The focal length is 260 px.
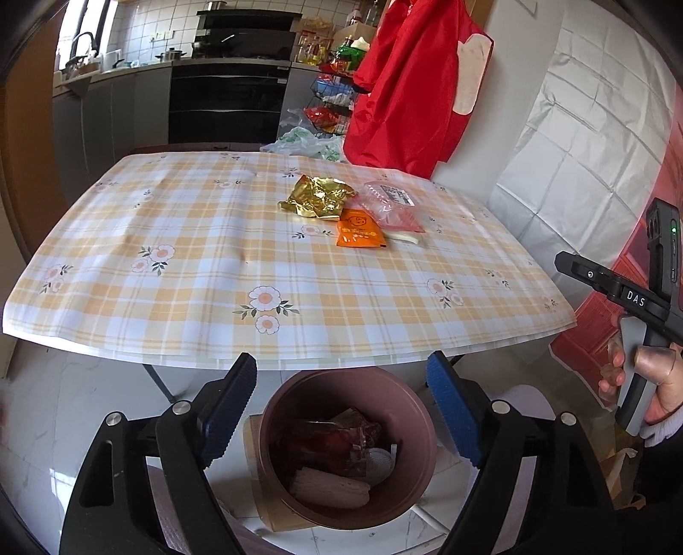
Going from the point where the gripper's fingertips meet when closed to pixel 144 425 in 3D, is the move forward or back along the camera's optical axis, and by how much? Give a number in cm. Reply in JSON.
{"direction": "back", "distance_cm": 6.9}

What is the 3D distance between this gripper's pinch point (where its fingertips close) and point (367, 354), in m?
0.164

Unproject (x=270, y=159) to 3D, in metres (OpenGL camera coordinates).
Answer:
(-0.177, 0.319, -0.605)

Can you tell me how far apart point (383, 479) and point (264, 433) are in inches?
9.37

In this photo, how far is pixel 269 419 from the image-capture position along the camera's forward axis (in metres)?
0.298

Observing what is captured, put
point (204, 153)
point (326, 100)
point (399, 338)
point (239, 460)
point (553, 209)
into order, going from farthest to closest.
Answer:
point (326, 100)
point (553, 209)
point (204, 153)
point (239, 460)
point (399, 338)

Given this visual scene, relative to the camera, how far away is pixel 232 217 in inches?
15.46

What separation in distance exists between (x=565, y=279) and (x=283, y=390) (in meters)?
1.013

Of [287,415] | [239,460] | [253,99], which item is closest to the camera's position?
[287,415]

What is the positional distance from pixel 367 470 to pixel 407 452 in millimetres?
74

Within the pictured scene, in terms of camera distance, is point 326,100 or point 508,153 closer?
point 508,153

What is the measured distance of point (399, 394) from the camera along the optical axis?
38.9cm

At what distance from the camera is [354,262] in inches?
15.36

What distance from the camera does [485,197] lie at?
87.3 cm

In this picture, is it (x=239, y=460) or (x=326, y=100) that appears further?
(x=326, y=100)

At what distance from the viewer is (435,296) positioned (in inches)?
15.24

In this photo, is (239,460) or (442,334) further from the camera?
(239,460)

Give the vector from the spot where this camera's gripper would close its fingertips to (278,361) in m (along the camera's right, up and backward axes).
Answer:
(-0.062, -0.045, -0.125)

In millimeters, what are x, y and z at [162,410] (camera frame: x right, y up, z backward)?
(-485, -348, -538)

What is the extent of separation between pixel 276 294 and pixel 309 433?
224 millimetres

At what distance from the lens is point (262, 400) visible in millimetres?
654

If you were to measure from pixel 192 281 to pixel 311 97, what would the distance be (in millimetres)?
1859

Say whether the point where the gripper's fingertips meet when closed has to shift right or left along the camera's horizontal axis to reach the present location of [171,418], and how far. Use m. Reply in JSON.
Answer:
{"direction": "left", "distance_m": 0.053}

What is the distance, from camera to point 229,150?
1740 mm

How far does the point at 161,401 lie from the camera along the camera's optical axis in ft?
1.811

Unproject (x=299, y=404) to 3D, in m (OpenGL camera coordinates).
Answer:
(-0.066, -0.197, -0.394)

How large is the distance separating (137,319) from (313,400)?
0.320 meters
